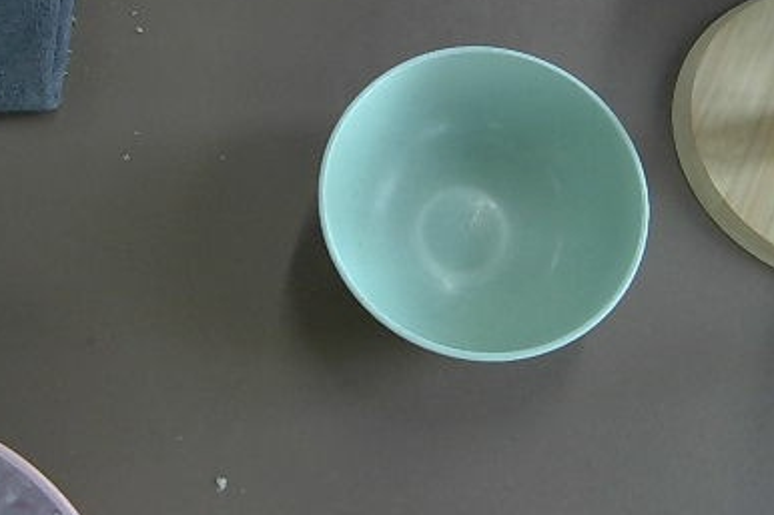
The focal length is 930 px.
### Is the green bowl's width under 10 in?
yes

